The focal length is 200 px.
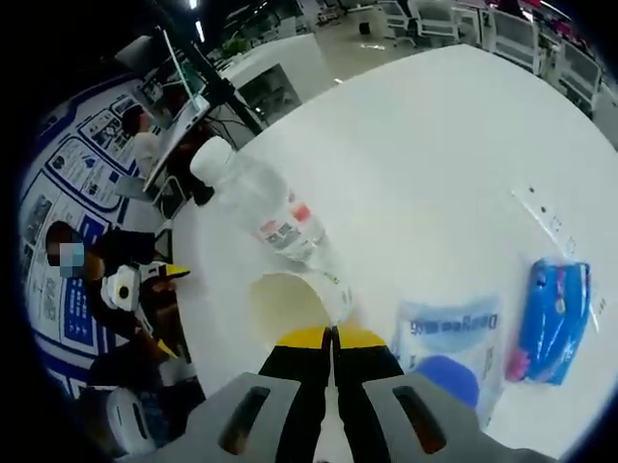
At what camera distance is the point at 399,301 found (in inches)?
7.75

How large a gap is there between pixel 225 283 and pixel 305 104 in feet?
1.387

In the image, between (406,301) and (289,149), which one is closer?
(406,301)

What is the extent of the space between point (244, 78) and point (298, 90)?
516 mm

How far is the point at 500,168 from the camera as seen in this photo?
0.206 metres

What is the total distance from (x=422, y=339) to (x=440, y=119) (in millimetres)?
333

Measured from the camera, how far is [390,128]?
11.61 inches

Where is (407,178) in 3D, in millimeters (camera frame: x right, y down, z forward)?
(102, -74, 249)

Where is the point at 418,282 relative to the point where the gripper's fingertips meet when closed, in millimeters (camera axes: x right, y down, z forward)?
(81, -6, 69)

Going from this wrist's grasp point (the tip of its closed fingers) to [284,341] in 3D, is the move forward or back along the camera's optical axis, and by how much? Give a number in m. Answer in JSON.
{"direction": "back", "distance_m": 0.042}

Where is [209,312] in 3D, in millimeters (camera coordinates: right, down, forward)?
(-199, 126, 274)

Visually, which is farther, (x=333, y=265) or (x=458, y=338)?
(x=333, y=265)

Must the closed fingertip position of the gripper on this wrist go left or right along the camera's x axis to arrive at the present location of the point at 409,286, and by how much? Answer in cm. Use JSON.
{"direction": "right", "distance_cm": 7.2}

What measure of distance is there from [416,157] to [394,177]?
5.0cm

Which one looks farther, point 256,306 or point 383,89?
point 383,89

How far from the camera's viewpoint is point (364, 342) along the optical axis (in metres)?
0.088

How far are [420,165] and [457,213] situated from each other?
0.281 feet

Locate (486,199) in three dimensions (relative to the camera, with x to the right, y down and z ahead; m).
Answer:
(0.196, -0.045, 0.201)

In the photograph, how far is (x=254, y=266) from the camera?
0.276m

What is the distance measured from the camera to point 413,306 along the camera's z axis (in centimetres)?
18.6

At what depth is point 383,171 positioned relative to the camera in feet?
0.872

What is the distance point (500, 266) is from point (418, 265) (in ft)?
0.334

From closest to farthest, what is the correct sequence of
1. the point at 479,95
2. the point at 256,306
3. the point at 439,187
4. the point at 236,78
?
the point at 256,306 < the point at 439,187 < the point at 479,95 < the point at 236,78

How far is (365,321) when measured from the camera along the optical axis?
201mm

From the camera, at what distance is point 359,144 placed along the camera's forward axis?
0.301m

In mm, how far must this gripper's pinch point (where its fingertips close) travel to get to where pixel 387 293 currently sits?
91

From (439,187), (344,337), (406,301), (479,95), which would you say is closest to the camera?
(344,337)
